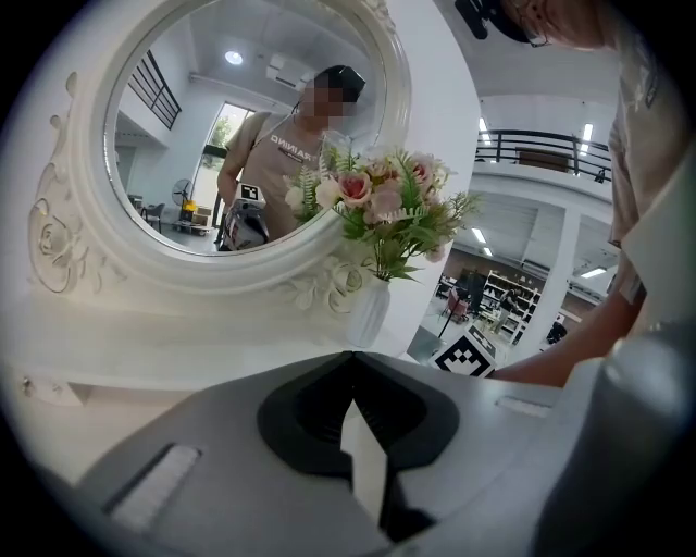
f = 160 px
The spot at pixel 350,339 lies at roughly 28 centimetres from the camera.
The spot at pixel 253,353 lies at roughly 19 centimetres from the camera.
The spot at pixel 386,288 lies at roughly 26 centimetres from the camera.
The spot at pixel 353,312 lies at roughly 28 centimetres from the camera.
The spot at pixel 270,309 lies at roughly 25 centimetres from the camera.
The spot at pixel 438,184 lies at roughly 18 centimetres from the camera.
